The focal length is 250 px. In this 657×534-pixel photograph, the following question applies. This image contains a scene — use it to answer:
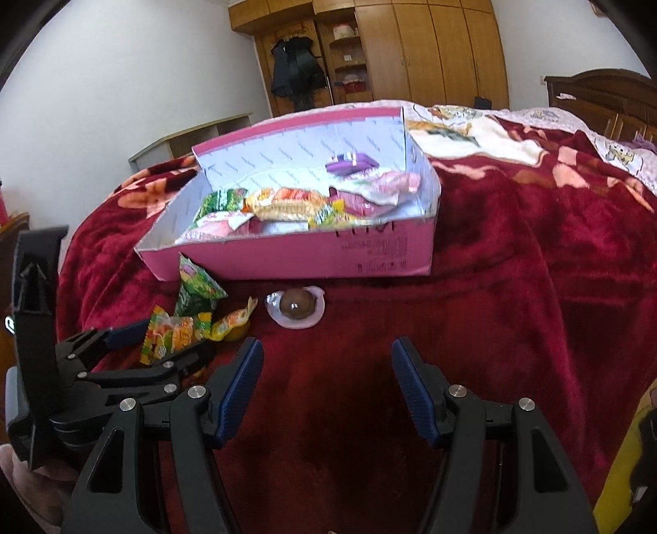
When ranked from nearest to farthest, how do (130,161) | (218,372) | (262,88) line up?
1. (218,372)
2. (130,161)
3. (262,88)

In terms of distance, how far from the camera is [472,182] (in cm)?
22.0

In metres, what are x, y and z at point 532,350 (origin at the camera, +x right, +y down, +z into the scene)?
(0.106, 0.038, 0.095)

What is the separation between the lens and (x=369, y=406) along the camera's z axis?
0.114m

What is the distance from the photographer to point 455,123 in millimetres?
648

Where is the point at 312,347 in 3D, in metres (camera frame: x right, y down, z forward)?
(-0.010, 0.045, 0.154)

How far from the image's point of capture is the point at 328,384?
130 millimetres

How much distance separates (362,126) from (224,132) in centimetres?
201.0

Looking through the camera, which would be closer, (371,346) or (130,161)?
(371,346)

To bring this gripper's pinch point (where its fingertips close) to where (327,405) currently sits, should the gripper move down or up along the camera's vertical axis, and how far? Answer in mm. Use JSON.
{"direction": "down", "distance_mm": 31}

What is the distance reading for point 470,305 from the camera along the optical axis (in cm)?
13.5

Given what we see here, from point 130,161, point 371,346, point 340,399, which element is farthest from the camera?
point 130,161

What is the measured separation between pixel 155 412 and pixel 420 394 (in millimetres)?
91

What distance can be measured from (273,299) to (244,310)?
0.026 metres

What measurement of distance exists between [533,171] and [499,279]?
269 mm

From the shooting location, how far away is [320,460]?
98 mm

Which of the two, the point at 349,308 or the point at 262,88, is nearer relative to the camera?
the point at 349,308

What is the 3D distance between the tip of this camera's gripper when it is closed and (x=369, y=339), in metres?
0.029

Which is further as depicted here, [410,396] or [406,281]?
[406,281]

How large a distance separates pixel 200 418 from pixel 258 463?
6.4cm

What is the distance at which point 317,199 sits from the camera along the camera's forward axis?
0.235 m

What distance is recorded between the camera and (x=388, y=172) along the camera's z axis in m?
0.220

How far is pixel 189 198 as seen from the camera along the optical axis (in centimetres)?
28.5

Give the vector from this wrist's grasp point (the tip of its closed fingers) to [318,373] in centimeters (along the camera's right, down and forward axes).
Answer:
(-0.7, 1.9, 0.9)

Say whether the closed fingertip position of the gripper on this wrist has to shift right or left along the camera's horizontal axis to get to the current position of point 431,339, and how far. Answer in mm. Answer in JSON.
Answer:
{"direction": "right", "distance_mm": 56}

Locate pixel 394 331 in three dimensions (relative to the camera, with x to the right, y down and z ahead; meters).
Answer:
(0.039, 0.033, 0.145)

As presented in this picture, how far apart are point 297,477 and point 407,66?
10.101ft
